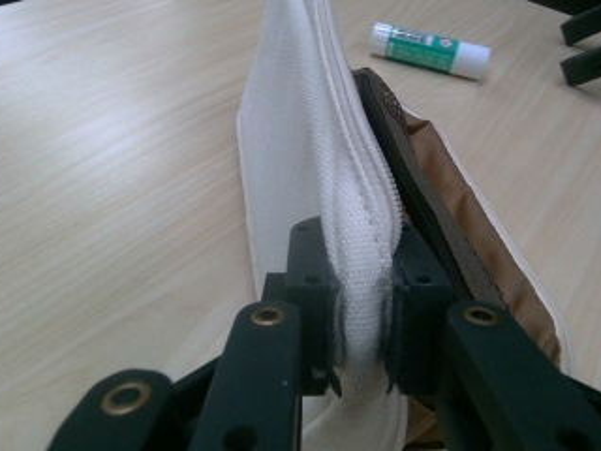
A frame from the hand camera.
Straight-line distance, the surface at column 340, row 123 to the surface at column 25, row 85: 0.290 metres.
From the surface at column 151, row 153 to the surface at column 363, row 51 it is 0.212 metres.
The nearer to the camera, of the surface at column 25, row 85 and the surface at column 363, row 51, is the surface at column 25, row 85.
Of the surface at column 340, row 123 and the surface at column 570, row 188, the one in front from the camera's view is the surface at column 340, row 123.
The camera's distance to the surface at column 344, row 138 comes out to 0.108 metres.
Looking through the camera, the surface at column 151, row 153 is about 0.260 metres away.
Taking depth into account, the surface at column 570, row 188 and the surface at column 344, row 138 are 0.230 metres apart.
